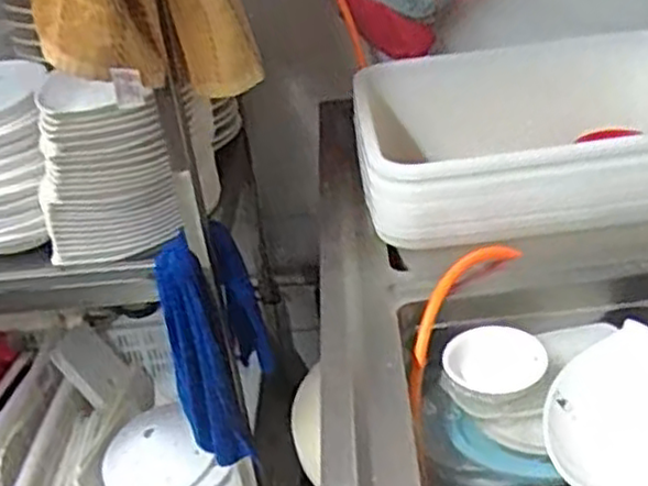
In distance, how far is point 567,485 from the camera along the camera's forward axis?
0.726 m

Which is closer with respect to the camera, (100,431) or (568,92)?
(568,92)

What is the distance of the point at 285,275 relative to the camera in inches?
65.23

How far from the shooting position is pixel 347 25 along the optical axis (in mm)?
1357

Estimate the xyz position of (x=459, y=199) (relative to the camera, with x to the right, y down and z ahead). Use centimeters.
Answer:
(16.5, -5.3, 95.1)

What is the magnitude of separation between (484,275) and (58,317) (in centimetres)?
106.7

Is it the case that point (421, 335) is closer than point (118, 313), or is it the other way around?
point (421, 335)

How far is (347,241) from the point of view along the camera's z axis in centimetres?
106.9

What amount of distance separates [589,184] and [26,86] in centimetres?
84.0

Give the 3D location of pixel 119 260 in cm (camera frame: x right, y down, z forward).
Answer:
(-28.0, 2.4, 109.6)

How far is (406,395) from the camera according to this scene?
814mm

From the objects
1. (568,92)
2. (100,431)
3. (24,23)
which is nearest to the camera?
(24,23)

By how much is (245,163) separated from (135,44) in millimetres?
577

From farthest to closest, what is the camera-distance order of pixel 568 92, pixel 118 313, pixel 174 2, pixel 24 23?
pixel 118 313 > pixel 568 92 > pixel 24 23 > pixel 174 2

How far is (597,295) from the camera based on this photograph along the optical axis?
3.034 ft

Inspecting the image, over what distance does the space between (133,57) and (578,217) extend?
56.2cm

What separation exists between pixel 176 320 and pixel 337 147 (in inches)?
13.95

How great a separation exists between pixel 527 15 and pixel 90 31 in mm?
907

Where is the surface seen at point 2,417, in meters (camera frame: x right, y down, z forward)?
(-0.616, 0.336, 1.535)

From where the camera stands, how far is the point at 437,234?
3.239 feet

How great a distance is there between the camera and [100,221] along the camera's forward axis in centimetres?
109.0

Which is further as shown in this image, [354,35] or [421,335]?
[354,35]

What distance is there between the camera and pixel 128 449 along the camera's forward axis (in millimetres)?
1393
